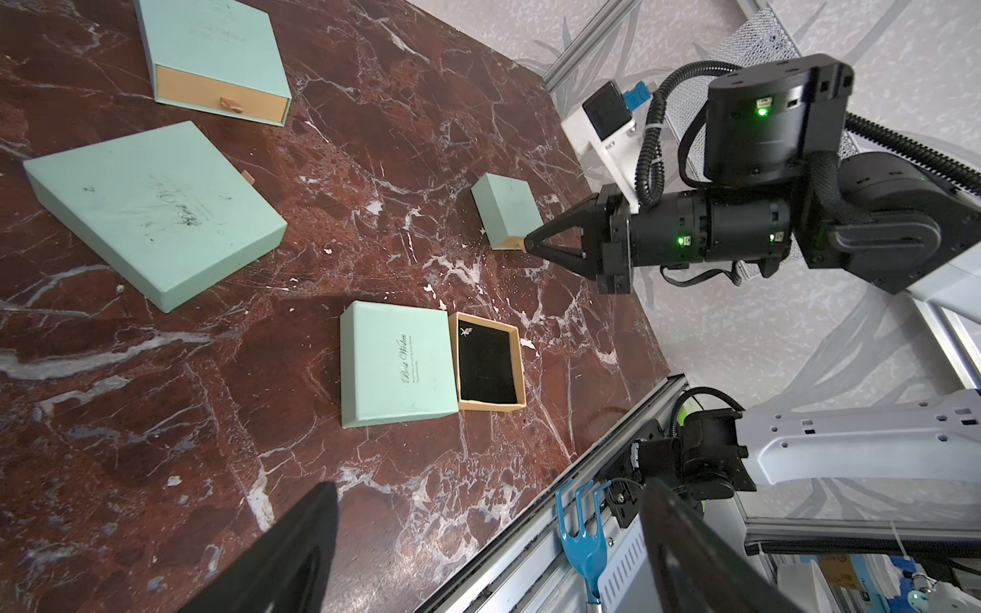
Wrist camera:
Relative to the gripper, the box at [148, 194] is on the left.
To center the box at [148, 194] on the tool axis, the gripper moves 21.5 centimeters to the left and 4.9 centimeters up.
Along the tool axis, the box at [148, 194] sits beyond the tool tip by 16.1 centimeters.
